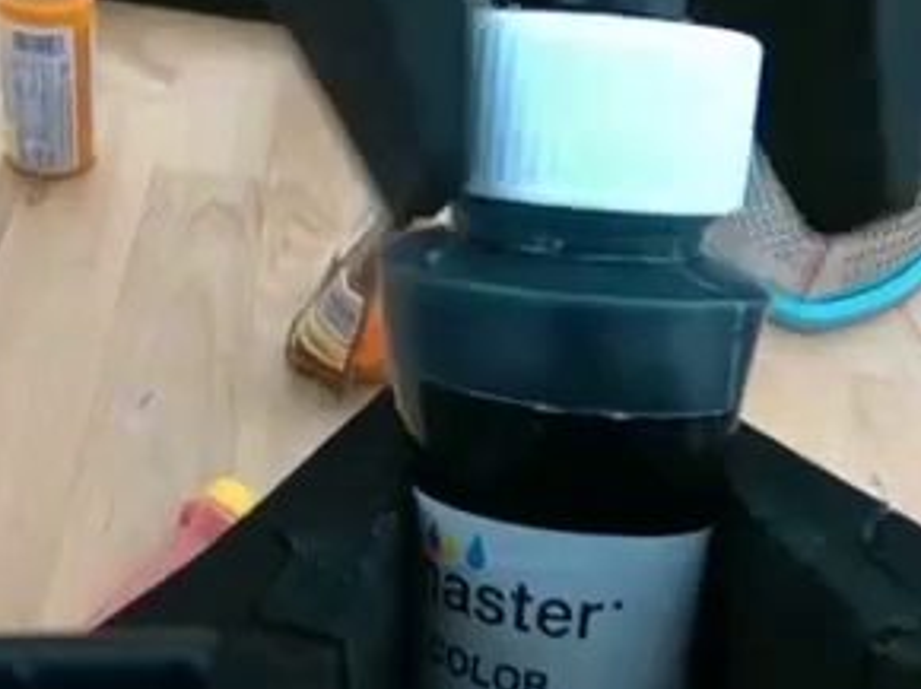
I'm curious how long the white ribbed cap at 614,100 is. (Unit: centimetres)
2.2
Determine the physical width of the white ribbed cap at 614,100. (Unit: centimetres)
1.4
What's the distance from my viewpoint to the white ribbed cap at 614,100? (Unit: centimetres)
7.5
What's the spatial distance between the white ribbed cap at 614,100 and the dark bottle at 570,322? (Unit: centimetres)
1.6
